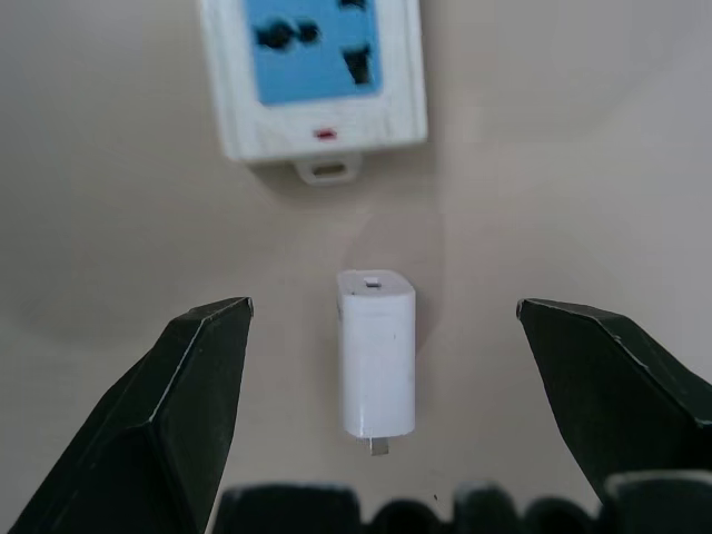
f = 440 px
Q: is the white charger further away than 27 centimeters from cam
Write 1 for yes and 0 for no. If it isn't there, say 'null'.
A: 0
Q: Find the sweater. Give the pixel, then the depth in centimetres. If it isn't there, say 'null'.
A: null
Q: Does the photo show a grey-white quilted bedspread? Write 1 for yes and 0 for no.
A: 0
